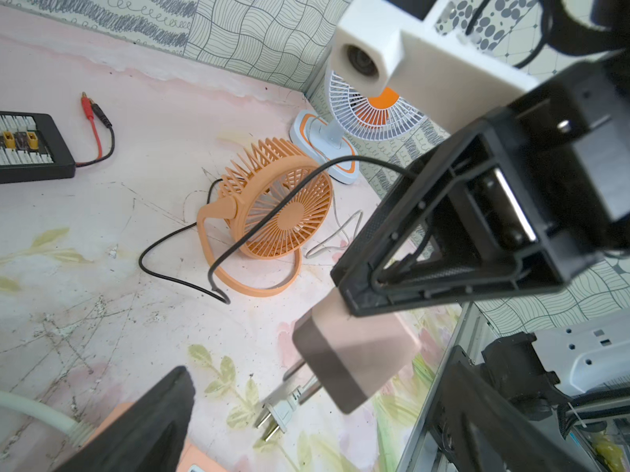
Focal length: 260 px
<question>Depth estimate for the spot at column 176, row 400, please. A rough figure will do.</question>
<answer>0.09 m</answer>
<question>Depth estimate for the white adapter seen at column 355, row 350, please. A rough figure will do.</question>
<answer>0.12 m</answer>
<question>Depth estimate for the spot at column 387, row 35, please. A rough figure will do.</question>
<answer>0.11 m</answer>
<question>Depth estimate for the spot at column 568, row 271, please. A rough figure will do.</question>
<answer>0.09 m</answer>
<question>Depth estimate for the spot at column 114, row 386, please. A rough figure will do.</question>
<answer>0.21 m</answer>
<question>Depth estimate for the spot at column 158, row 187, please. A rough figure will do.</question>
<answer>0.33 m</answer>
